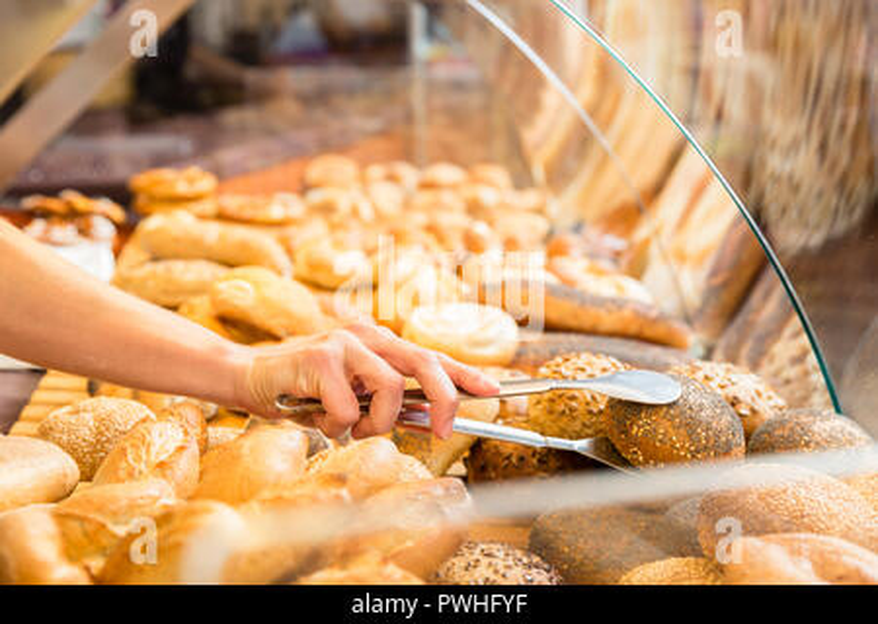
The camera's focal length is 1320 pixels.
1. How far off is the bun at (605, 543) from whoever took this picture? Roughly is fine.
72 cm
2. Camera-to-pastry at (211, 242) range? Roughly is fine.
133 cm
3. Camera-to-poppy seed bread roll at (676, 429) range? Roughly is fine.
80 cm
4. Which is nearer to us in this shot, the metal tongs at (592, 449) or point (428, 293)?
The metal tongs at (592, 449)
